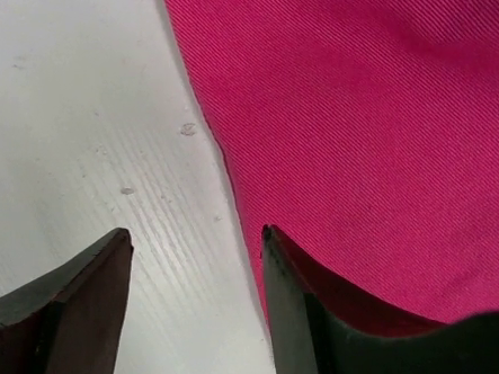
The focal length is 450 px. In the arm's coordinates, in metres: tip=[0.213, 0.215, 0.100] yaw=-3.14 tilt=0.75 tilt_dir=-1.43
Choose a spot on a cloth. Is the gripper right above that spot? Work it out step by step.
Cloth: at (375, 54)
Where the gripper would land: (221, 198)
Gap right in the picture ≈ 0.069 m
Gap up in the picture ≈ 0.066 m
Picture right, in the arm's axes = (cos(yaw), sin(yaw)) = (cos(-3.14), sin(-3.14)) = (-1.000, -0.002)
Picture up, in the arm's axes = (-sin(yaw), cos(yaw)) = (0.002, -1.000)
Move = gap right * picture right + gap up * picture up = 0.069 * (-1.000, -0.002) + 0.066 * (0.002, -1.000) = (-0.069, -0.066) m
Target = tip + move = (0.213, 0.215) + (-0.069, -0.066) = (0.144, 0.149) m
Distance to move = sqrt((-0.069)^2 + (-0.066)^2) = 0.095 m
Lined up (within 0.02 m)? 0.095 >= 0.02, so no
